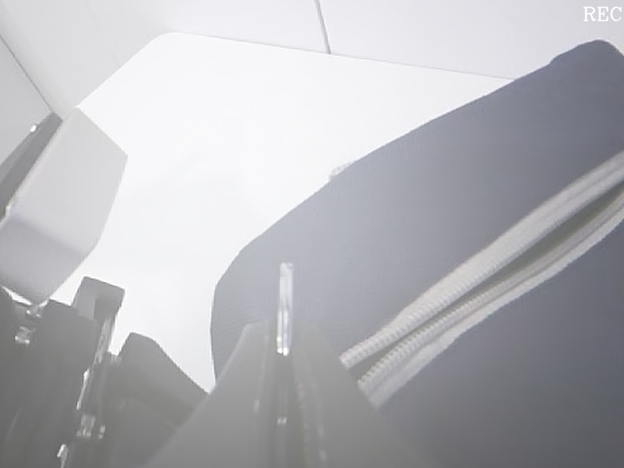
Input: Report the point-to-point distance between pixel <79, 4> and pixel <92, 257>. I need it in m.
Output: 0.549
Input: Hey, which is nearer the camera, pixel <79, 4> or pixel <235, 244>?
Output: pixel <235, 244>
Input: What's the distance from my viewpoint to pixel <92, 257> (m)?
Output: 0.571
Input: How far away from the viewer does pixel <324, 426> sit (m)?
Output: 0.082
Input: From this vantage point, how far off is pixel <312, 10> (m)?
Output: 0.698
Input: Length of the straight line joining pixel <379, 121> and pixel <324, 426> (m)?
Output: 0.538
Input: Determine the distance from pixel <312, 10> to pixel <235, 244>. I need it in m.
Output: 0.314
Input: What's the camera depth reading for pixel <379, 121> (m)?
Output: 0.600
